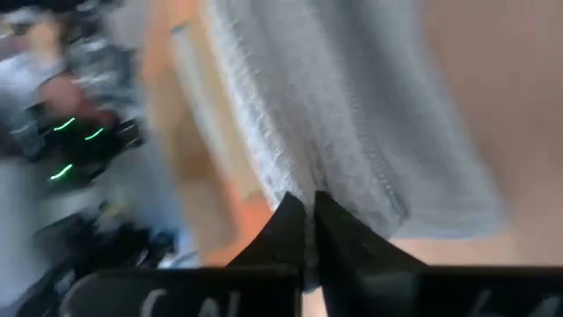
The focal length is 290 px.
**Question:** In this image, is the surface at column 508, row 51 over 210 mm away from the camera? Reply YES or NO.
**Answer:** NO

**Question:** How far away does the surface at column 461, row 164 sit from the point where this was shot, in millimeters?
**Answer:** 130

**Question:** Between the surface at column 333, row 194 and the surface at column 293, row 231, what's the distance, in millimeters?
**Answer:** 43

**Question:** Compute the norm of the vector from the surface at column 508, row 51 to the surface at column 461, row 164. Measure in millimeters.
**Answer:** 49

